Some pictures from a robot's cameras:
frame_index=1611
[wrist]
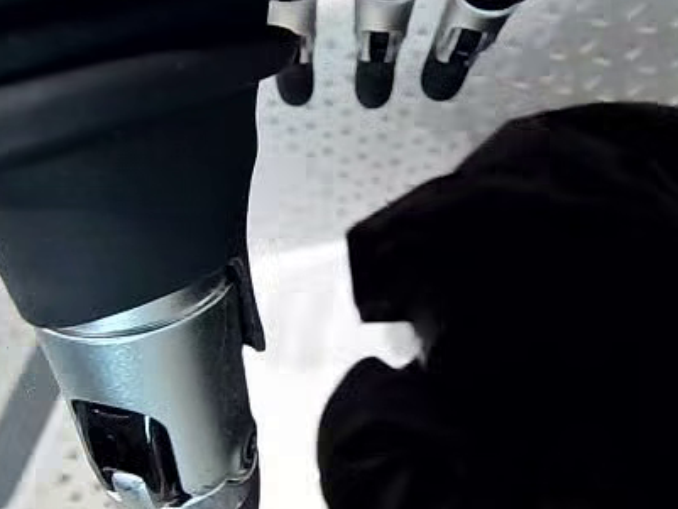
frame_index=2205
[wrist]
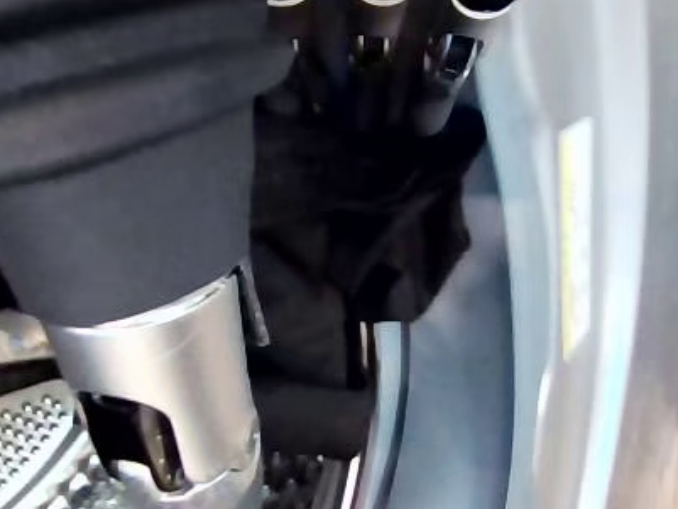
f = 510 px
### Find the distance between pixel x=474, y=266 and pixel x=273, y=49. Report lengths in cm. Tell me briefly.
Roughly 12.0cm.

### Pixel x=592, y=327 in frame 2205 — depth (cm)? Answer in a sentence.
Its depth is about 18.5cm.

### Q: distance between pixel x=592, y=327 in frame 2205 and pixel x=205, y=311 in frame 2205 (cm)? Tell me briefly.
Looks like 16.1cm.

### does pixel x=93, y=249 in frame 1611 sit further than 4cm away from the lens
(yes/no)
Yes.

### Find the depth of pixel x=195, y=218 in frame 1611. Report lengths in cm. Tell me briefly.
Depth: 6.1cm.

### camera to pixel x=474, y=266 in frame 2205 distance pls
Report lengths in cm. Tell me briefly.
Roughly 16.5cm.

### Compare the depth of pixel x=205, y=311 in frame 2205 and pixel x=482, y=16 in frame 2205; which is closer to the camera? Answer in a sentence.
Pixel x=205, y=311 in frame 2205 is the nearer one.

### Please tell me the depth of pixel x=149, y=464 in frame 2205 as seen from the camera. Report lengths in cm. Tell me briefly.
Somewhere near 7.1cm.

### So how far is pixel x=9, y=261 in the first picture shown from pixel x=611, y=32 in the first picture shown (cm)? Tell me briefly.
Straight line: 19.6cm.

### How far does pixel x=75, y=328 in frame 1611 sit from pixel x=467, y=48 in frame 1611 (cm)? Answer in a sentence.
My estimate is 11.8cm.

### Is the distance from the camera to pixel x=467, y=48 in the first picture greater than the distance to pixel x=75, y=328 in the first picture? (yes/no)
Yes.

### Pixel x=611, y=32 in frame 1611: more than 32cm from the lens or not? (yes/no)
No.

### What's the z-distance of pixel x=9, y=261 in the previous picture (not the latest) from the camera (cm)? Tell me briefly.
Looks like 5.9cm.

